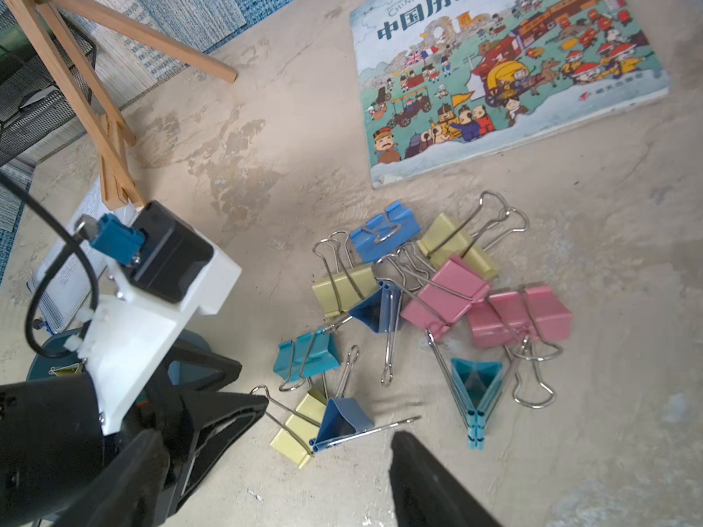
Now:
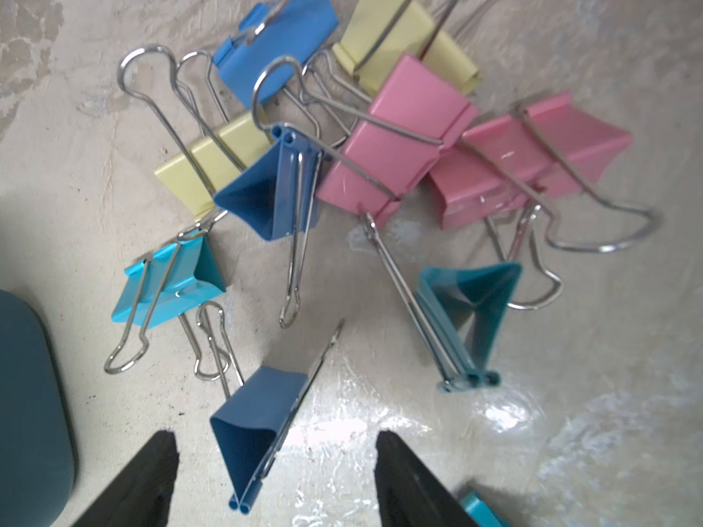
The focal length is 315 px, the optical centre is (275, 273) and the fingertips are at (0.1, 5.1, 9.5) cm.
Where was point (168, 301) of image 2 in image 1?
[312, 363]
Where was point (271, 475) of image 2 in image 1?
[349, 492]
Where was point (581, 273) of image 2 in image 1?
[568, 391]
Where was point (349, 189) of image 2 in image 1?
[419, 315]
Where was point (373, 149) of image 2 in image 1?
[434, 297]
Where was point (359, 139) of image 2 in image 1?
[426, 291]
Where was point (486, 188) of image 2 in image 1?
[493, 327]
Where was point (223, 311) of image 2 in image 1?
[342, 374]
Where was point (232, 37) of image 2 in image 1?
[361, 226]
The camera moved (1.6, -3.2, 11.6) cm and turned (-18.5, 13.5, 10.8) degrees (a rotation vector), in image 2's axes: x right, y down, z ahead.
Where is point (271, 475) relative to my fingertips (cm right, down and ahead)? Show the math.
In image 1: (349, 492)
Lens distortion: small
Without the rotation = (349, 492) rotated by (18.5, -13.5, -10.8) degrees = (293, 353)
Parallax in y = 353 - 475 = -122 px
Pixels from centre = 353 - 273 = 80 px
Depth = (focal length * move down - pixels from centre * move ahead) / parallax = (315 * (-3.2) - 80 * 11.6) / (-122) = (-1008 - 928) / (-122) = -1936 / (-122) = 15.9 cm
Right of the camera ~ -0.2 cm
Down from the camera ~ 9.5 cm
Offset = (right, down, depth) - fingertips = (-0.2, 9.5, 15.9) - (0.1, 5.1, 9.5) = (-0.3, 4.4, 6.4) cm
Between the fingers? no
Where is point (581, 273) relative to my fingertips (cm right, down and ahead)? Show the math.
In image 1: (568, 391)
Lens distortion: small
Without the rotation = (568, 391) rotated by (18.5, -13.5, -10.8) degrees = (450, 236)
Parallax in x = 450 - 581 = -131 px
Pixels from centre = 450 - 275 = 175 px
Depth = (focal length * move right - pixels from centre * move ahead) / parallax = (315 * 1.6 - 175 * 11.6) / (-131) = (504 - 2030) / (-131) = -1526 / (-131) = 11.6 cm
Right of the camera = (x - centre x) * depth / focal length = (581 - 275) * 11.6 / 315 = 11.3 cm
Down from the camera = (y - centre y) * depth / focal length = (273 - 273) * 11.6 / 315 = 0.0 cm
Offset = (right, down, depth) - fingertips = (11.3, 0.0, 11.6) - (0.1, 5.1, 9.5) = (11.2, -5.1, 2.1) cm
Between the fingers? no
